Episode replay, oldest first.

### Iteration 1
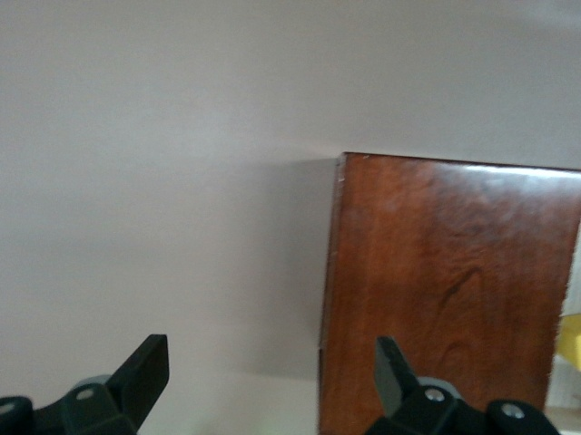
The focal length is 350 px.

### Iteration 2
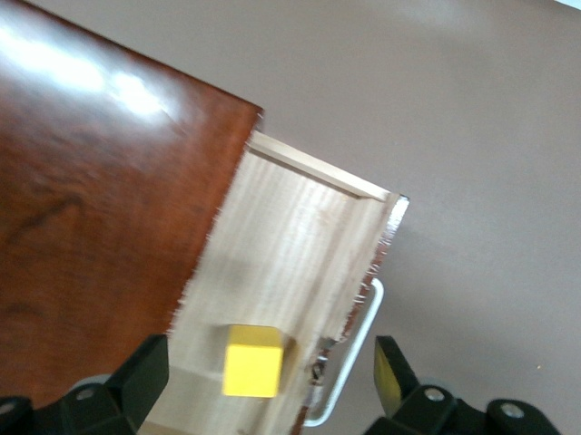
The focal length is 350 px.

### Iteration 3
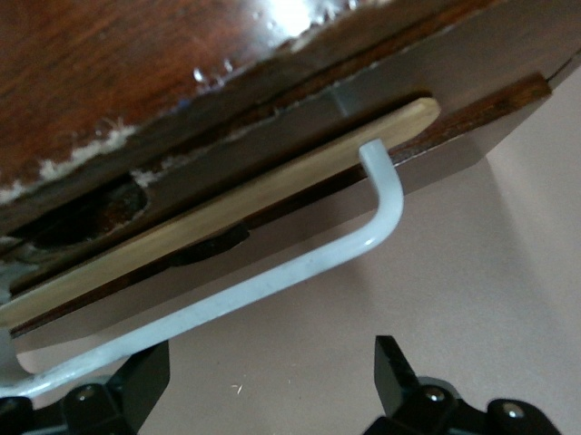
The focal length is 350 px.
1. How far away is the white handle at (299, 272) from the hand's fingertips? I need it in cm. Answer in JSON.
{"result_cm": 6.9}
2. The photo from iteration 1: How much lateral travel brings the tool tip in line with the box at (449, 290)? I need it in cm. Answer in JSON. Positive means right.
{"right_cm": 18.5}
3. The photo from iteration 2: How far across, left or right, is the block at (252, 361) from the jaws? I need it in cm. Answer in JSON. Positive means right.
{"right_cm": -2.7}
